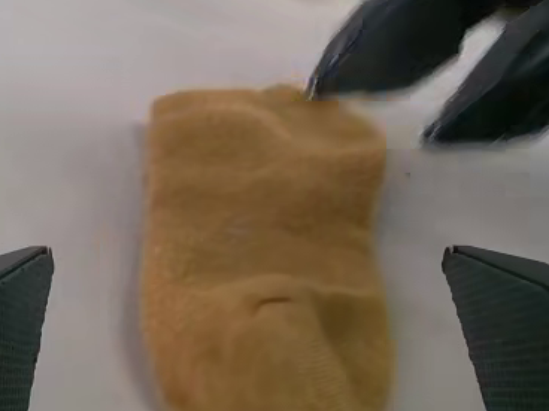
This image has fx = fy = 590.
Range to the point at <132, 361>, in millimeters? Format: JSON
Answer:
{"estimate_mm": 141}
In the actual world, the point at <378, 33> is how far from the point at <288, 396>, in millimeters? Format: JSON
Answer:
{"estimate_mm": 101}
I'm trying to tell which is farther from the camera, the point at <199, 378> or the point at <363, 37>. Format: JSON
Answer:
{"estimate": "point at <363, 37>"}
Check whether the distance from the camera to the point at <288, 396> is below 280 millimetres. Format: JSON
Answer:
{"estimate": true}
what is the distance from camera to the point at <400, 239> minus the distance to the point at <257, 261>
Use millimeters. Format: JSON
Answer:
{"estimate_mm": 44}
